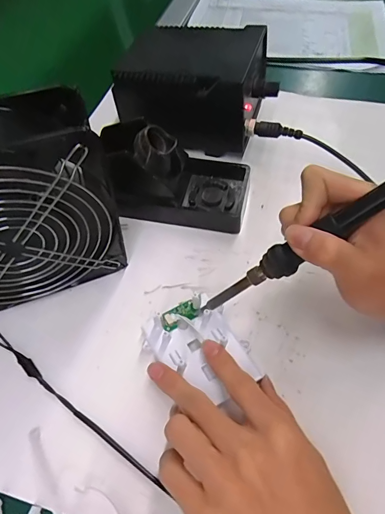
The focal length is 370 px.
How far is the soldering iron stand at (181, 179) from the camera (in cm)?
34.9
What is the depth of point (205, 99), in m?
0.363
